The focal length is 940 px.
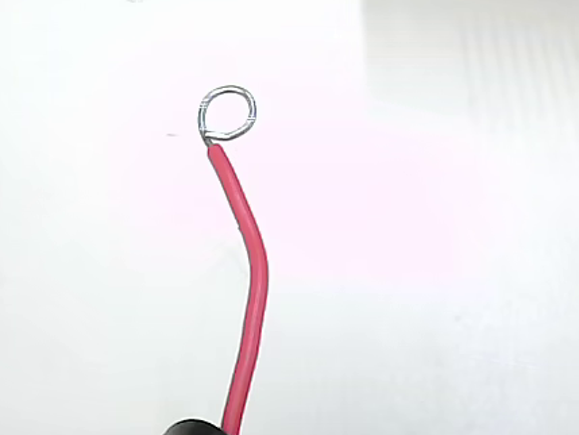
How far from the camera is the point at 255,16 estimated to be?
0.965ft

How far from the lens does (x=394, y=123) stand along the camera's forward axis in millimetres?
273

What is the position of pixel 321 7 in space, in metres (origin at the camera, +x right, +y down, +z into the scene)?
(0.010, -0.068, 0.294)

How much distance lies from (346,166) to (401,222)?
2.3 centimetres

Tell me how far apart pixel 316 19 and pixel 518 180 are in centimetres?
8.3

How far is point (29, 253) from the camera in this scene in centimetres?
26.1

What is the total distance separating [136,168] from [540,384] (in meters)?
0.130

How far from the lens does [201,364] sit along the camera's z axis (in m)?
0.243

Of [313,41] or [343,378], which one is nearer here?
[343,378]

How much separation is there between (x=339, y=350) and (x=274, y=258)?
1.25 inches

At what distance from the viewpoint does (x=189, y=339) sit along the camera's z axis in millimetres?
246

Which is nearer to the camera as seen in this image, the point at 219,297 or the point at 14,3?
the point at 219,297

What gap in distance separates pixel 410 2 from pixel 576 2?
57mm

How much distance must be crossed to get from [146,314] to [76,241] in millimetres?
32

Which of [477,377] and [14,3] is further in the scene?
[14,3]

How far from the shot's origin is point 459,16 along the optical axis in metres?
0.290

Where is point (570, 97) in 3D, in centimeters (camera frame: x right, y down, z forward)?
(8.6, -3.7, 27.4)

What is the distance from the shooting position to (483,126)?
271 millimetres

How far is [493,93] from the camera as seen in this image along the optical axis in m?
0.276

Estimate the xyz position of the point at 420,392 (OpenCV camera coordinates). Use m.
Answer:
(0.034, 0.045, 0.236)

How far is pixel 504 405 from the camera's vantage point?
9.16 inches
